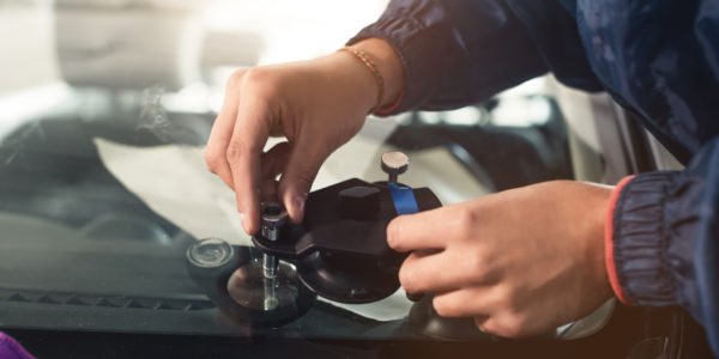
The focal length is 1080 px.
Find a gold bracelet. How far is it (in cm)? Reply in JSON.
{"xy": [372, 70], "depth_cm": 82.4}
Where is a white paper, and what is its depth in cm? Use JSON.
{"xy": [217, 210], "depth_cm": 88.7}
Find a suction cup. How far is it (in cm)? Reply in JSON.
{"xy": [349, 278], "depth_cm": 74.4}
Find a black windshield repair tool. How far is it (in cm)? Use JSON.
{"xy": [322, 255], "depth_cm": 75.1}
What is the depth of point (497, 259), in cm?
66.0
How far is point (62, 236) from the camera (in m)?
0.84
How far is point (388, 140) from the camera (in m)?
0.98
